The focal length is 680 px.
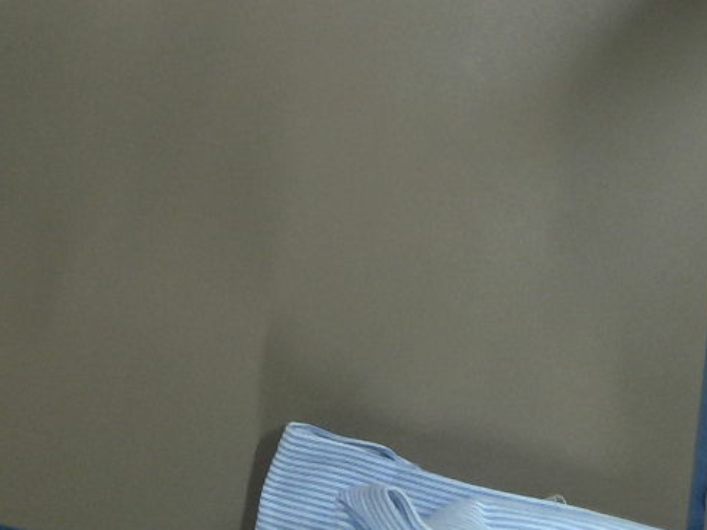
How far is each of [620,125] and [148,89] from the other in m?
0.23

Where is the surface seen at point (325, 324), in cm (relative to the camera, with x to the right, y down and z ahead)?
(-1.2, 2.5, 28.3)

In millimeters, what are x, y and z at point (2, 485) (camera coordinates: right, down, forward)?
(-125, 79, 242)

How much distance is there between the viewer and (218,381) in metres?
0.27

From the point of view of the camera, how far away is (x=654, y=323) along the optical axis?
0.33 m

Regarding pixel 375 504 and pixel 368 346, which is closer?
pixel 375 504

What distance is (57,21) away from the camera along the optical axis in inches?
10.68

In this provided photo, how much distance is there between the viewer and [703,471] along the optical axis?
32.4cm

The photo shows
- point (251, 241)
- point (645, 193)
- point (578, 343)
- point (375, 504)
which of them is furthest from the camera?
point (645, 193)

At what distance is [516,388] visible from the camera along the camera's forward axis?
303mm

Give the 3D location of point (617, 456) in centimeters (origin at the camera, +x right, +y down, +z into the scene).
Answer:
(12.0, 8.7, 31.2)

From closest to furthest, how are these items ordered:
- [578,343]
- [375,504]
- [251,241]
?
[375,504] < [251,241] < [578,343]

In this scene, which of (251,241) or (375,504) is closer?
(375,504)

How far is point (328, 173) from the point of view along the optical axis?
294 mm

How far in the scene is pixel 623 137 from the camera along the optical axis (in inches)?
13.43

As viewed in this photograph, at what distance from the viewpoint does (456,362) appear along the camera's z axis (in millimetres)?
297

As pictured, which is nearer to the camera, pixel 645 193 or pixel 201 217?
pixel 201 217

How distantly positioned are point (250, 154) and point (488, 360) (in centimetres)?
13.8

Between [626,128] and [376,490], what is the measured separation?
0.714 ft

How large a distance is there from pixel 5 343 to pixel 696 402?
0.31 meters

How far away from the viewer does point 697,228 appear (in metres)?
0.34

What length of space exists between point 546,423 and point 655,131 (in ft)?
0.53

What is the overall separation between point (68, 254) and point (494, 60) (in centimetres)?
21.4
